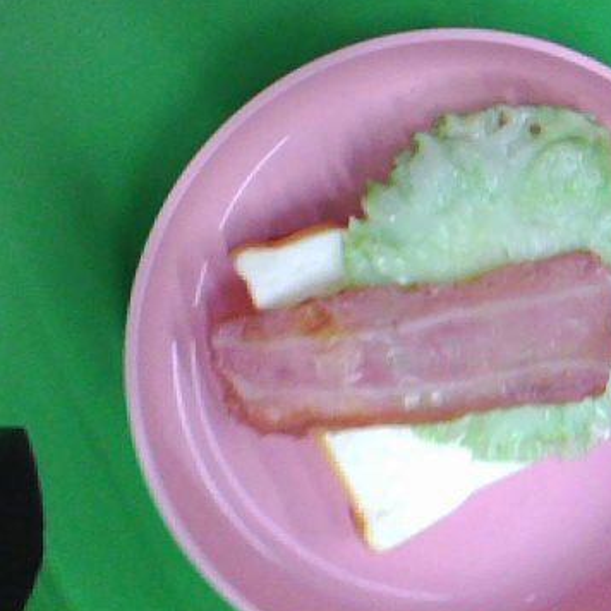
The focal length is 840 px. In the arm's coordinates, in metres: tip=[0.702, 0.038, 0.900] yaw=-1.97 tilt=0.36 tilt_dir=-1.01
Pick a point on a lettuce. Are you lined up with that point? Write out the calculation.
Lettuce: at (507, 184)
Going straight down, the gripper lands at: (272, 332)
Offset right in the picture ≈ 0.072 m
Offset up in the picture ≈ 0.046 m
Picture right, in the arm's axes = (cos(yaw), sin(yaw)) = (cos(-1.97), sin(-1.97)) = (-0.389, -0.921)
Picture up, in the arm's axes = (-sin(yaw), cos(yaw)) = (0.921, -0.389)
Move = offset right · picture right + offset up · picture up = 0.072 · (-0.389, -0.921) + 0.046 · (0.921, -0.389) = (0.014, -0.084) m
Target = tip + move = (0.702, 0.038) + (0.014, -0.084) = (0.716, -0.046) m
Distance to move = √(0.014² + (-0.084)²) = 0.085 m
Lined up (within 0.02 m)? 0.085 ≥ 0.02, so no
